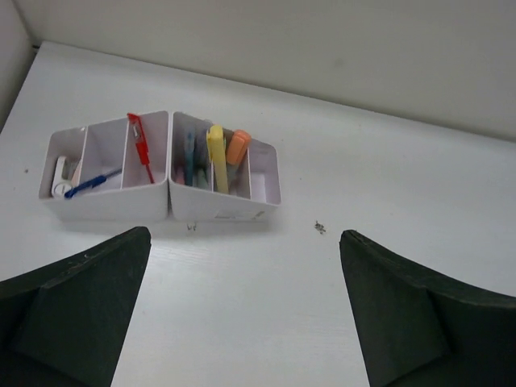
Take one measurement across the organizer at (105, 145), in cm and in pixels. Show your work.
Physical size ≈ 14.4 cm
Opposite edges: (160, 111), (160, 219)
Size in the image = 219 - 111 = 108 px
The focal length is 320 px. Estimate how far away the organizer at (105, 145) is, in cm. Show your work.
Distance = focal length × physical size / size in the image = 320 × 14.4 / 108 = 42.7 cm
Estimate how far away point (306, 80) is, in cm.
56.3
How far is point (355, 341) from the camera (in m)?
0.442
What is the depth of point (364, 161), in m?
0.571
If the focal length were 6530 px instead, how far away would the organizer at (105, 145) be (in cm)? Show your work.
Distance = focal length × physical size / size in the image = 6530 × 14.4 / 108 = 870.7 cm
